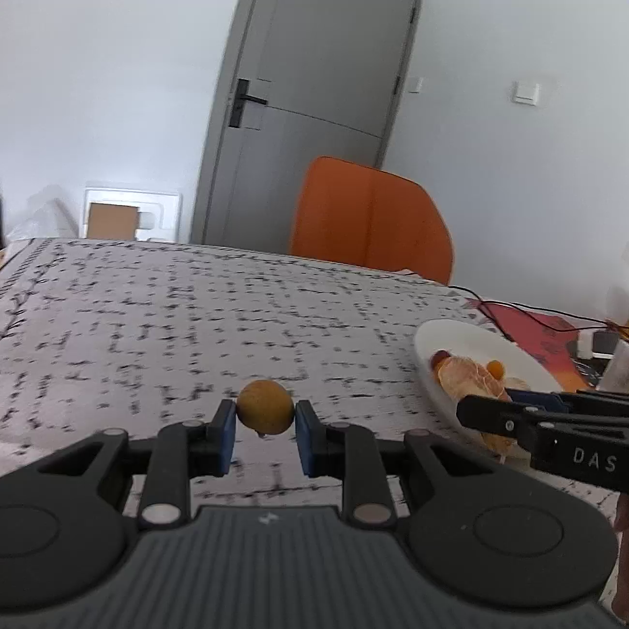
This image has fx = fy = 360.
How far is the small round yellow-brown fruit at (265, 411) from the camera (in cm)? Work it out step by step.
True size ≈ 2.3 cm
Edge pixels: (263, 379), (267, 434)
Apparent size = √((267 − 263)² + (434 − 379)²) = 55 px
Distance from the camera = focal length × true size / apparent size = 360 × 2.3 / 55 = 15.1 cm
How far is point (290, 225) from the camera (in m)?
1.755
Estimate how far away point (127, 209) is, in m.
1.495
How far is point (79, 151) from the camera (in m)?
1.339
